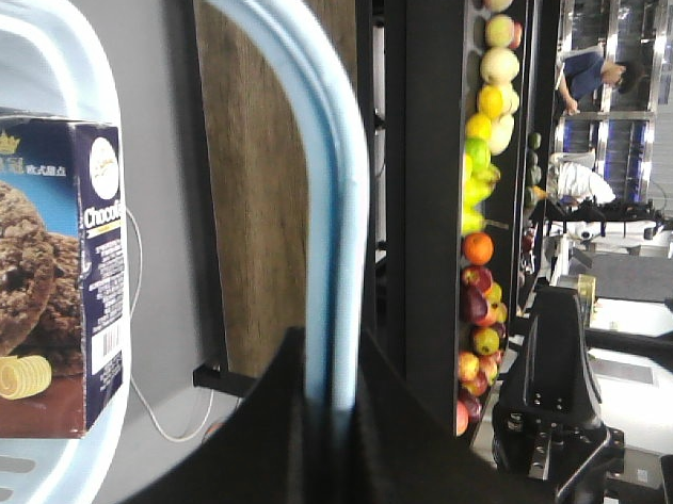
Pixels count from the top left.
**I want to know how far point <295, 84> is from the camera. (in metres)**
0.083 m

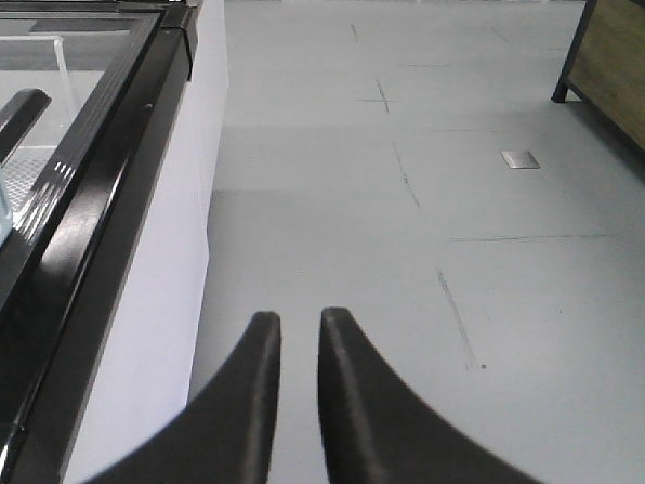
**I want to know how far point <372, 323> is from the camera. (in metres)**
1.423 m

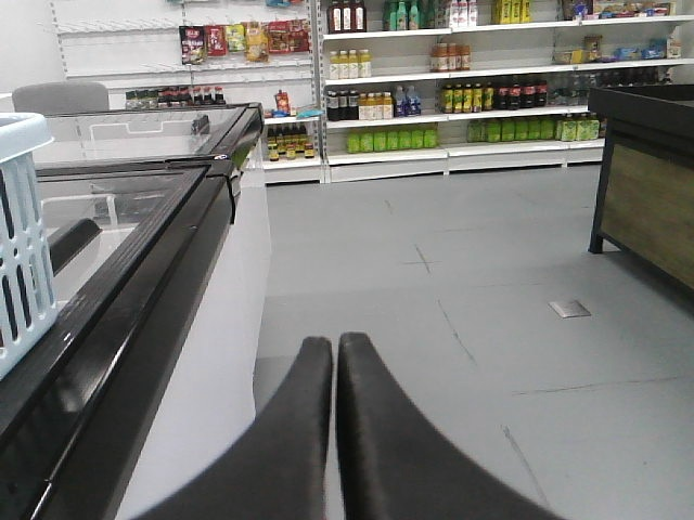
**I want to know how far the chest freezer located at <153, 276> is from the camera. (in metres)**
0.487 m

